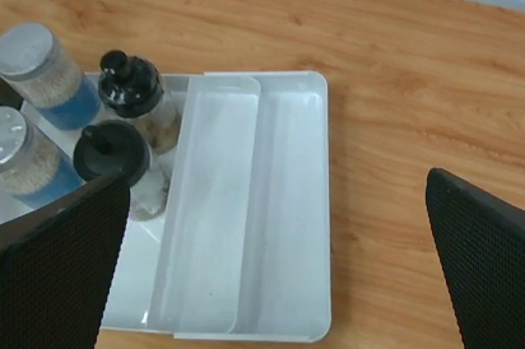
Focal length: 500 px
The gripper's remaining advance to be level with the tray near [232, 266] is 12 centimeters.
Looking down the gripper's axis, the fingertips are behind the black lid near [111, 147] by 17 centimeters.
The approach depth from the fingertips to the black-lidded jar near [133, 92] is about 23 centimeters.
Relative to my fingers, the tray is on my left.
